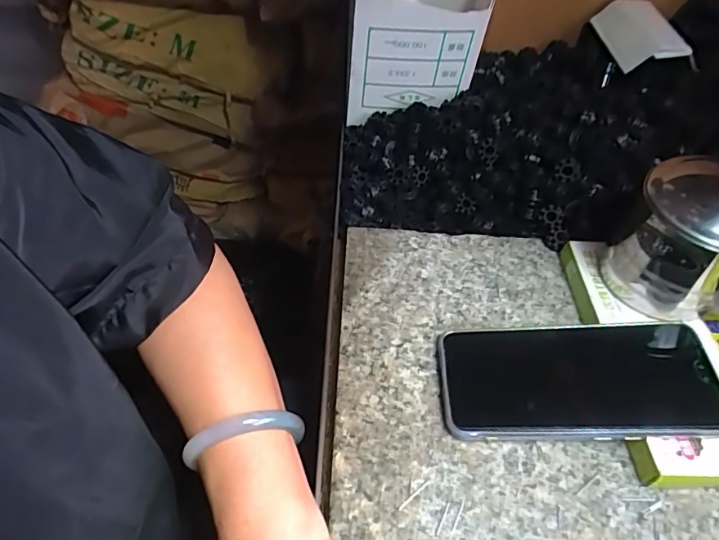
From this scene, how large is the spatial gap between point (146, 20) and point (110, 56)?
0.147 m

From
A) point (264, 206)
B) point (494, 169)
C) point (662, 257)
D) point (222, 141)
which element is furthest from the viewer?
point (264, 206)

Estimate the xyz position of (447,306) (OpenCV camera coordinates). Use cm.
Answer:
(6.4, 2.7, 37.9)

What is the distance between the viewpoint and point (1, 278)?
0.649ft

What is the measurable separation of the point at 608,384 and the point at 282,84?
890 millimetres

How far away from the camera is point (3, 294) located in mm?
200

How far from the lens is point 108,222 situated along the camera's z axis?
10.43 inches

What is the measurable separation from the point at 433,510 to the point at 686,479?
14.2cm

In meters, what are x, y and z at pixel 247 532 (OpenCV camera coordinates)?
(-0.056, 0.130, 0.241)

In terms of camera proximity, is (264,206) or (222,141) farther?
(264,206)

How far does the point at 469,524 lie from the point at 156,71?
1064 mm

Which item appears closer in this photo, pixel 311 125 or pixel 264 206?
pixel 311 125

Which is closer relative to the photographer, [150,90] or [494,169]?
[494,169]

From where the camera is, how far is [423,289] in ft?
1.268

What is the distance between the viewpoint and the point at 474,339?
0.351 metres

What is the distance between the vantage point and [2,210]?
0.209 m

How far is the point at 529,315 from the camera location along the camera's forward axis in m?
0.381

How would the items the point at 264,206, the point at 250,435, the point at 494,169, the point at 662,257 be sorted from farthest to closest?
1. the point at 264,206
2. the point at 494,169
3. the point at 662,257
4. the point at 250,435

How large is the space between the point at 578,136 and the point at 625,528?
295 millimetres

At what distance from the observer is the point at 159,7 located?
0.919 meters

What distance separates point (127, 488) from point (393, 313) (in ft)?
0.681

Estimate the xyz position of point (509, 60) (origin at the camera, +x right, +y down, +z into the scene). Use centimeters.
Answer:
(15.2, -21.4, 53.1)

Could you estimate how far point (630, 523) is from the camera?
11.59 inches
